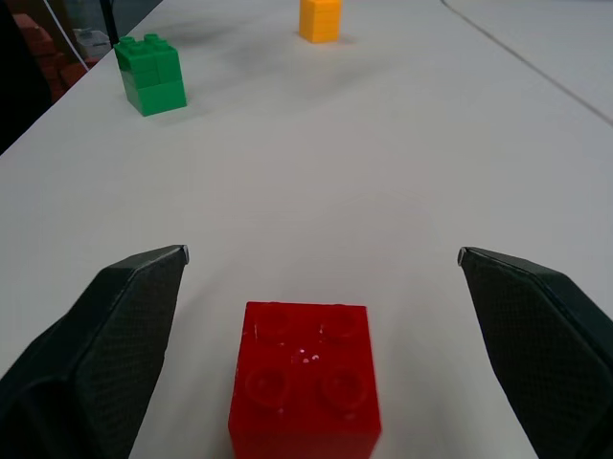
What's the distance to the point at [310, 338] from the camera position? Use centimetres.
About 9.2 cm.
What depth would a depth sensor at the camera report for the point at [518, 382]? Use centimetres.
It's 7.5 cm away.
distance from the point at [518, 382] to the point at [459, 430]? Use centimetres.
They're about 2.8 cm apart.
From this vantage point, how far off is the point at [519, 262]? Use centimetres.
Looks like 8.2 cm.
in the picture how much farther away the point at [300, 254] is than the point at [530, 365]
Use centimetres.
Roughly 8.8 cm farther from the camera.
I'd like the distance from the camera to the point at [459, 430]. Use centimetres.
Close to 9.4 cm.
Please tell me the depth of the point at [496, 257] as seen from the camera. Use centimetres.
Estimated at 8.7 cm.
